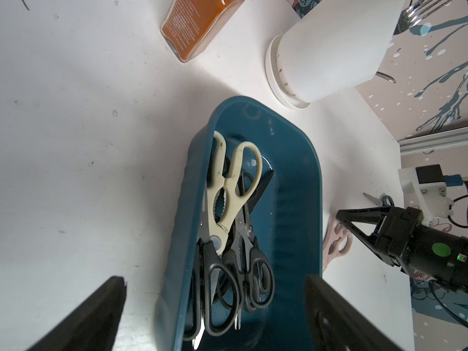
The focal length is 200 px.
how far ahead along the gripper direction is the shallow teal plastic storage box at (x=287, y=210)
Still 0.147 meters.
Is the shallow teal plastic storage box left or right of the robot hand?
right
